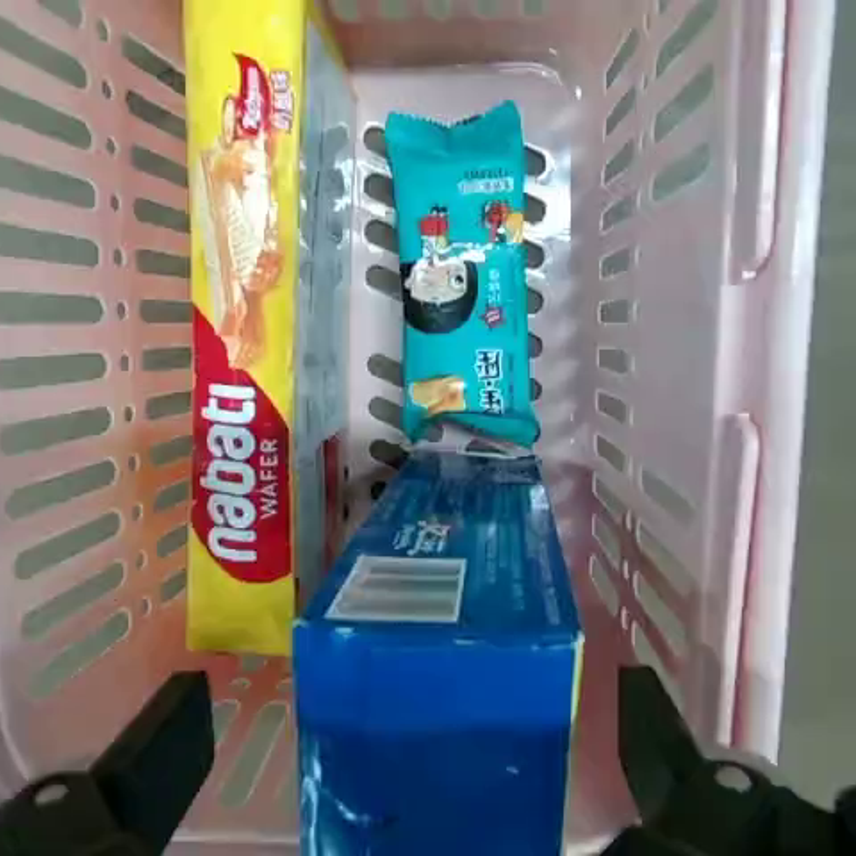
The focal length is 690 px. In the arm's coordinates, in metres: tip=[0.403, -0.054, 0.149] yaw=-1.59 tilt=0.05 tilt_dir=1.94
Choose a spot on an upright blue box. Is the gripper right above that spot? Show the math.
Upright blue box: at (439, 660)
Spot straight below the gripper: (421, 673)
Error right in the image ≈ 0.007 m
Error up in the image ≈ 0.017 m
Image right, in the arm's axes = (cos(yaw), sin(yaw)) = (cos(-1.59), sin(-1.59)) = (-0.019, -1.000)
Image up, in the arm's axes = (-sin(yaw), cos(yaw)) = (1.000, -0.019)
Move = error right * image right + error up * image up = 0.007 * (-0.019, -1.000) + 0.017 * (1.000, -0.019) = (0.017, -0.007) m
Goal = tip + move = (0.403, -0.054) + (0.017, -0.007) = (0.420, -0.061) m
Length of the move = sqrt(0.017^2 + (-0.007)^2) = 0.018 m
Lined up (within 0.02 m)? 0.018 < 0.02, so yes
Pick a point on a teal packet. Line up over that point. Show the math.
Teal packet: at (460, 295)
Spot straight below the gripper: (421, 673)
Error right in the image ≈ 0.005 m
Error up in the image ≈ 0.090 m
Image right, in the arm's axes = (cos(yaw), sin(yaw)) = (cos(-1.59), sin(-1.59)) = (-0.019, -1.000)
Image up, in the arm's axes = (-sin(yaw), cos(yaw)) = (1.000, -0.019)
Move = error right * image right + error up * image up = 0.005 * (-0.019, -1.000) + 0.090 * (1.000, -0.019) = (0.090, -0.007) m
Goal = tip + move = (0.403, -0.054) + (0.090, -0.007) = (0.493, -0.061) m
Length of the move = sqrt(0.090^2 + (-0.007)^2) = 0.090 m
Lined up before moving (within 0.02 m)? 0.090 >= 0.02, so no
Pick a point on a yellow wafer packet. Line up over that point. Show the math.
Yellow wafer packet: at (245, 359)
Spot straight below the gripper: (421, 673)
Error right in the image ≈ -0.054 m
Error up in the image ≈ 0.069 m
Image right, in the arm's axes = (cos(yaw), sin(yaw)) = (cos(-1.59), sin(-1.59)) = (-0.019, -1.000)
Image up, in the arm's axes = (-sin(yaw), cos(yaw)) = (1.000, -0.019)
Move = error right * image right + error up * image up = -0.054 * (-0.019, -1.000) + 0.069 * (1.000, -0.019) = (0.070, 0.053) m
Goal = tip + move = (0.403, -0.054) + (0.070, 0.053) = (0.473, -0.001) m
Length of the move = sqrt(0.070^2 + 0.053^2) = 0.088 m
Lined up before moving (within 0.02 m)? 0.088 >= 0.02, so no
